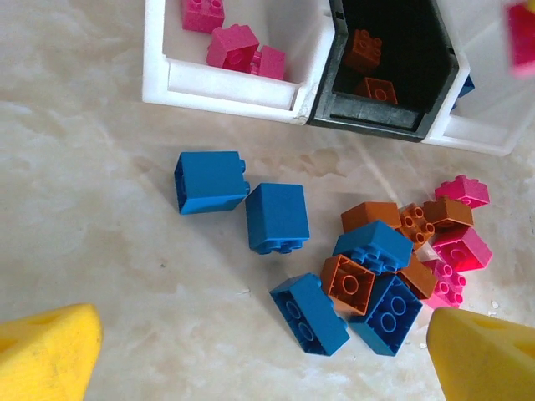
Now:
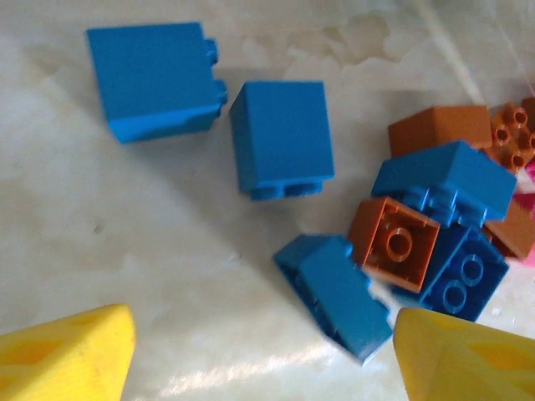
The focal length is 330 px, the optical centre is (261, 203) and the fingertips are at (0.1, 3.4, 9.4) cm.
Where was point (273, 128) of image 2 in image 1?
[275, 208]
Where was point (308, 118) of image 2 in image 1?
[294, 204]
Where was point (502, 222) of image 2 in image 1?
[408, 269]
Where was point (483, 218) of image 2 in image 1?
[396, 266]
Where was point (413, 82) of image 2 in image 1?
[355, 188]
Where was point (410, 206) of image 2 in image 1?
[356, 261]
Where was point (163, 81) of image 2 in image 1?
[218, 180]
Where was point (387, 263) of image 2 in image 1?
[343, 296]
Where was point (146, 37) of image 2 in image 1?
[211, 157]
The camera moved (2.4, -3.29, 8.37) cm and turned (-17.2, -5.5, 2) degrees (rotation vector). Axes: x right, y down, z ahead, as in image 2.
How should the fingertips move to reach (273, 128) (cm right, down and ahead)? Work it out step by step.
Same point in image 1: (275, 208)
Lens distortion: small
Without the rotation = (275, 208) rotated by (17.2, 5.5, -2) degrees = (307, 105)
Shift in x = 307 − 273 = 34 px
Pixels from centre = 307 − 261 = 46 px
Depth = (focal length × move right − pixels from centre × move ahead) ÷ shift = (330 × 2.4 − 46 × 8.37) ÷ 34 = (792 − 385.02) ÷ 34 = 406.98 ÷ 34 = 12.0 cm
Right of the camera = (x − centre x) × depth ÷ focal length = (273 − 261) × 12.0 ÷ 330 = 0.4 cm
Down from the camera = (y − centre y) × depth ÷ focal length = (128 − 203) × 12.0 ÷ 330 = -2.7 cm
From the fingertips = (right, down, depth) − fingertips = (0.4, -2.7, 12.0) − (0.1, 3.4, 9.4) = (0.3, -6.1, 2.6) cm
Would closing now pinch that exact spot? no
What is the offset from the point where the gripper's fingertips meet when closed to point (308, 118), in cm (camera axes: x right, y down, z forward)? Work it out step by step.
Same point in image 1: (294, 204)
Lens distortion: small
Without the rotation = (294, 204) rotated by (17.2, 5.5, -2) degrees = (327, 99)
Shift in x = 327 − 308 = 19 px
Pixels from centre = 327 − 261 = 66 px
Depth = (focal length × move right − pixels from centre × move ahead) ÷ shift = (330 × 2.4 − 66 × 8.37) ÷ 19 = (792 − 552.42) ÷ 19 = 239.58 ÷ 19 = 12.6 cm
Right of the camera = (x − centre x) × depth ÷ focal length = (308 − 261) × 12.6 ÷ 330 = 1.8 cm
Down from the camera = (y − centre y) × depth ÷ focal length = (118 − 203) × 12.6 ÷ 330 = -3.2 cm
From the fingertips = (right, down, depth) − fingertips = (1.8, -3.2, 12.6) − (0.1, 3.4, 9.4) = (1.7, -6.6, 3.2) cm
Would closing now pinch that exact spot? no
